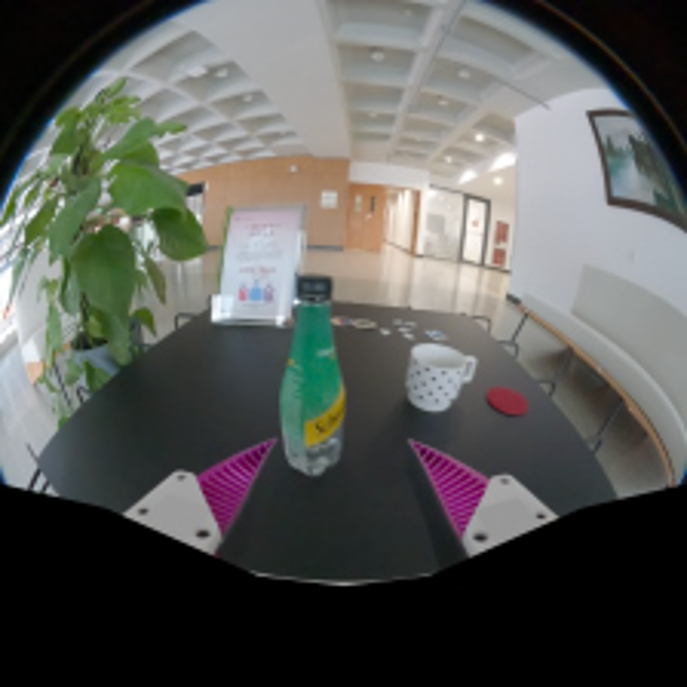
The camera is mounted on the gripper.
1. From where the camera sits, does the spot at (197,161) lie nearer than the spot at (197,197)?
Yes.
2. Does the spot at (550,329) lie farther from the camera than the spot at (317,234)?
No.
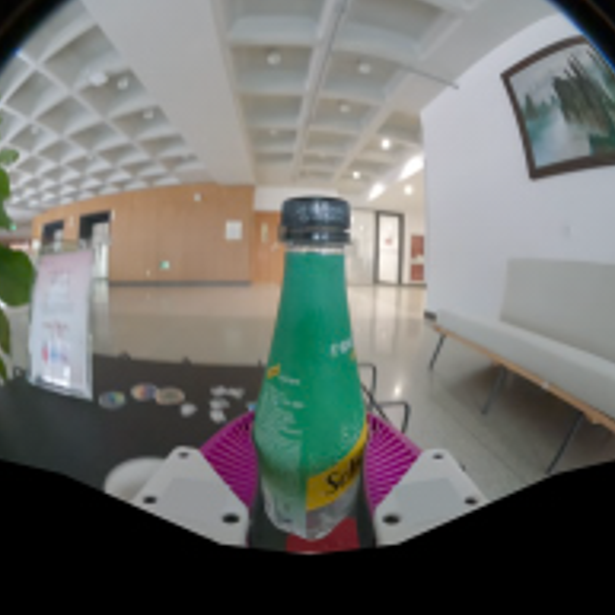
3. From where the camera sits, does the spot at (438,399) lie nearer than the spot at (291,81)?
Yes.
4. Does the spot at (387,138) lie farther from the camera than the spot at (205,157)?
No.
